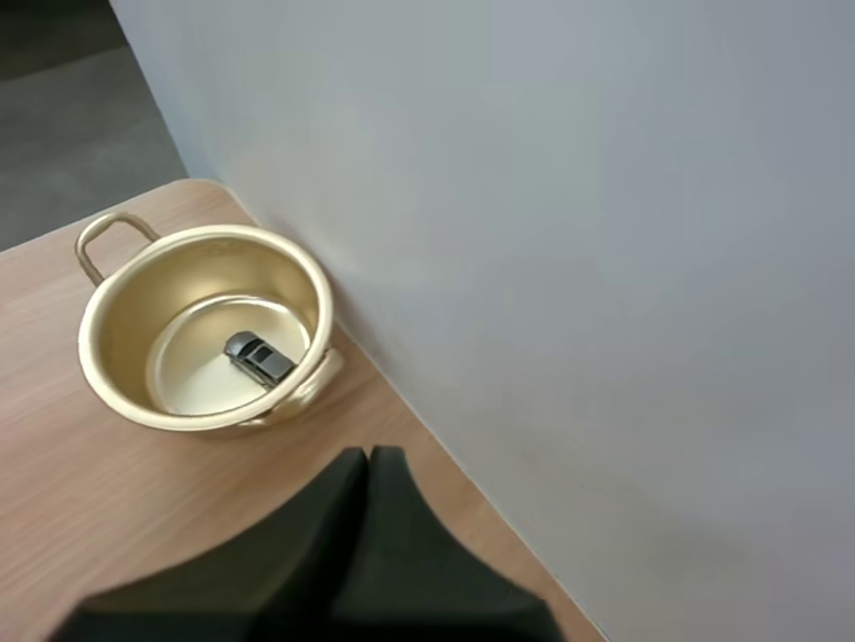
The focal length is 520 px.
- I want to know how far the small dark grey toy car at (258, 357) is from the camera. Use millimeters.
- 378 millimeters
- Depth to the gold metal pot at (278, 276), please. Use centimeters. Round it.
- 40 centimeters
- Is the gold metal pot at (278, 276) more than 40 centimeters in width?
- no
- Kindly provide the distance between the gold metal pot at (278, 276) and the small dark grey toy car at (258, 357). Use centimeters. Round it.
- 7 centimeters
